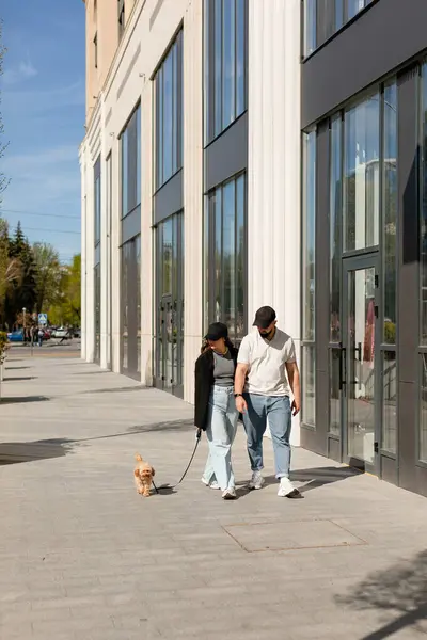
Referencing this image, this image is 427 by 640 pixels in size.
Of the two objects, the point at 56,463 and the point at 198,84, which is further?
the point at 198,84

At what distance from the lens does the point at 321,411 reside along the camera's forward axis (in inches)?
446

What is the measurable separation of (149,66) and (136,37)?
124 inches

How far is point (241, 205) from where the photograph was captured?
50.7ft

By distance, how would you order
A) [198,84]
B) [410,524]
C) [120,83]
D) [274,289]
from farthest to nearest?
[120,83] → [198,84] → [274,289] → [410,524]

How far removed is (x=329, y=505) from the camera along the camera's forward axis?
8211 mm

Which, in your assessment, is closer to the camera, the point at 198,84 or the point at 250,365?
the point at 250,365

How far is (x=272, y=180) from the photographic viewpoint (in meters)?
13.3

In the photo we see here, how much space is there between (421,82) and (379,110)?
105cm

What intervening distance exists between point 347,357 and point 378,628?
233 inches

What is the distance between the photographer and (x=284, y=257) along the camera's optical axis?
12727 mm

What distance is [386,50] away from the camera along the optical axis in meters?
9.30

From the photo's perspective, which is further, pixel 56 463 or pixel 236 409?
pixel 56 463

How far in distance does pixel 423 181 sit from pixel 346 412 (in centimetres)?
313

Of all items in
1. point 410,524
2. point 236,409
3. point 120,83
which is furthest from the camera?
point 120,83

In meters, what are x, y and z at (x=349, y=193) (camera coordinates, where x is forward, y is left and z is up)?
(10.66, -1.59, 1.48)

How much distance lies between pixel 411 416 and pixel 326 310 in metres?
2.90

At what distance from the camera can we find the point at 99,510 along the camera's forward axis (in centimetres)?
802

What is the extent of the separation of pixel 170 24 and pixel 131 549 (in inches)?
699

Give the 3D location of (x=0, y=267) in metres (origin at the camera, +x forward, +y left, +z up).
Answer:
(33.47, 7.81, 1.94)

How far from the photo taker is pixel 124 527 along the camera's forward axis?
7.30 m

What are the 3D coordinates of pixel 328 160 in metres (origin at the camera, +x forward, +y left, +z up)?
(11.33, -1.42, 1.98)

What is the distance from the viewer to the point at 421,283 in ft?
27.9
